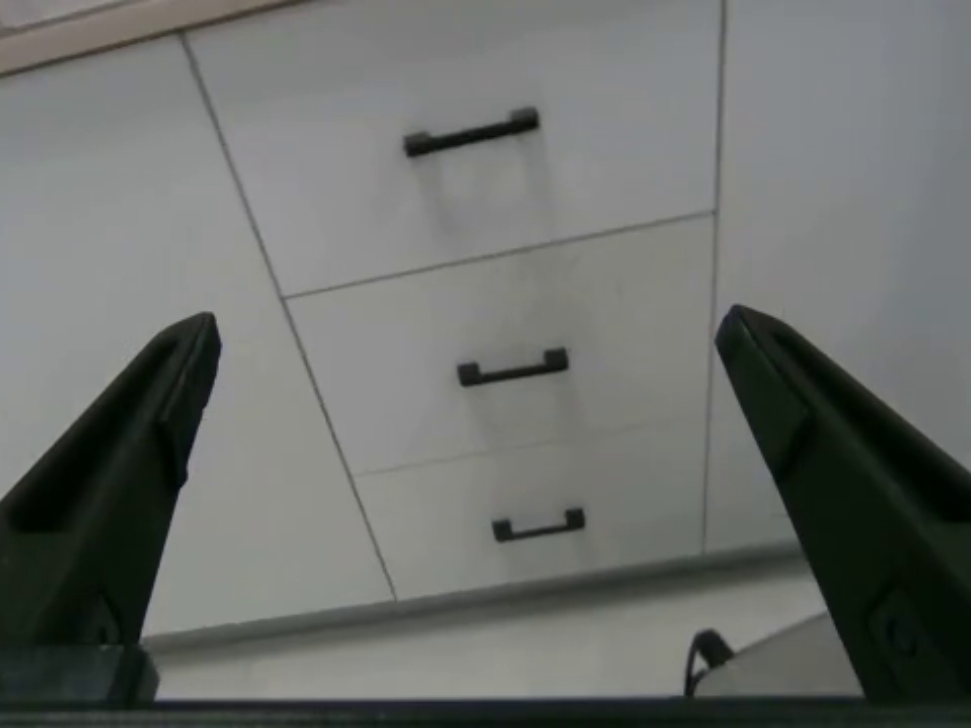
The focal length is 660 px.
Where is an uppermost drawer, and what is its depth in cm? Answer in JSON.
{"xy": [336, 77], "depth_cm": 48.7}
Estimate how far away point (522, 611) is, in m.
0.878
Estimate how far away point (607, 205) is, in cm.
54.3
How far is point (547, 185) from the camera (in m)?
0.533
